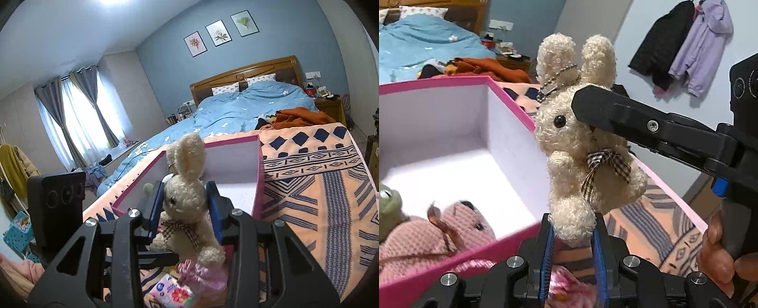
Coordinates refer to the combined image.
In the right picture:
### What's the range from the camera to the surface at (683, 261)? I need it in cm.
Somewhere near 27.7 centimeters.

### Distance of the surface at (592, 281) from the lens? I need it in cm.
Roughly 22.0 centimeters from the viewpoint.

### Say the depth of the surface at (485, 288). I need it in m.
Its depth is about 0.059 meters.

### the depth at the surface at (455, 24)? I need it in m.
It's 1.332 meters away.

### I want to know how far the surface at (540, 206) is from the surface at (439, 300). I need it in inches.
Somewhere around 7.7 inches.

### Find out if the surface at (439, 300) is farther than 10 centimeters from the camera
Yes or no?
No.

